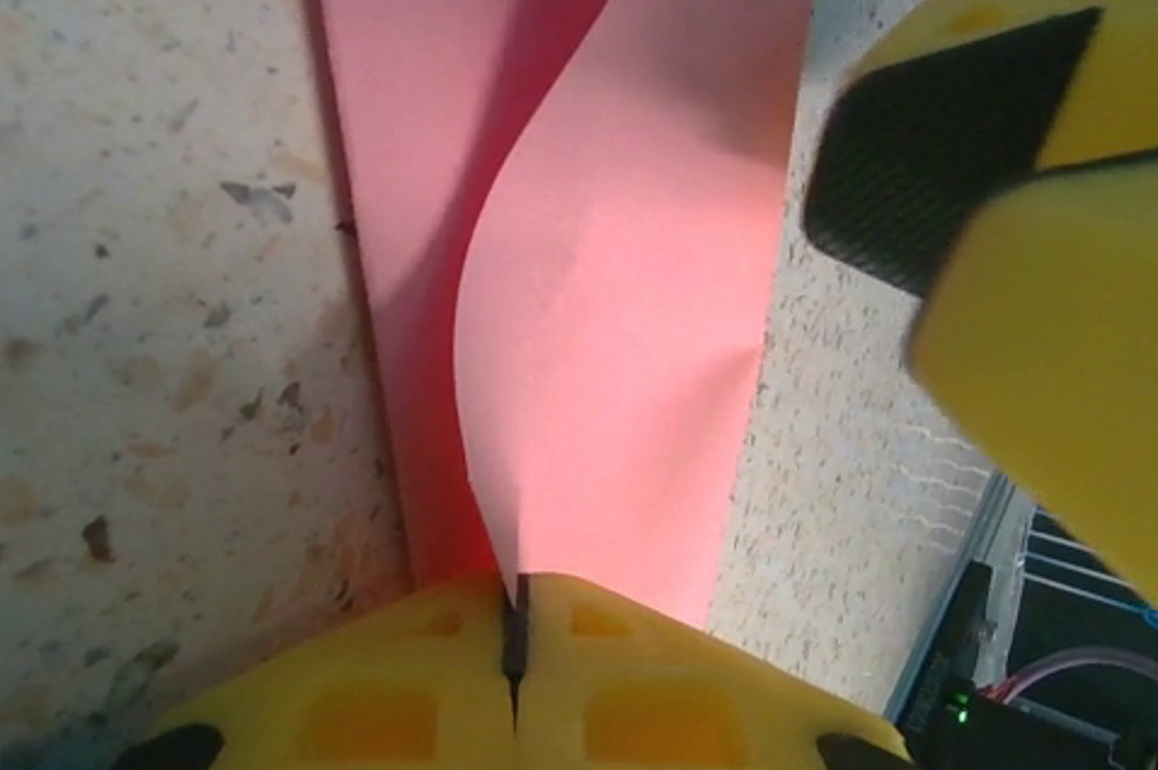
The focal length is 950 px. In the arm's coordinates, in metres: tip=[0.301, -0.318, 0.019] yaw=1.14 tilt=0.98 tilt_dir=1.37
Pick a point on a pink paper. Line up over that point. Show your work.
Pink paper: at (577, 185)
Going straight down, the gripper lands at: (448, 596)
Error right in the image ≈ 0.021 m
Error up in the image ≈ 0.040 m
Image right, in the arm's axes = (cos(yaw), sin(yaw)) = (cos(1.14), sin(1.14)) = (0.418, 0.909)
Image up, in the arm's axes = (-sin(yaw), cos(yaw)) = (-0.909, 0.418)
Move = error right × image right + error up × image up = 0.021 × (0.418, 0.909) + 0.040 × (-0.909, 0.418) = (-0.028, 0.036) m
New position = tip + move = (0.301, -0.318) + (-0.028, 0.036) = (0.273, -0.282) m
Distance to move = √((-0.028)² + 0.036²) = 0.046 m
Lined up to begin with (within 0.02 m)? 0.046 ≥ 0.02, so no
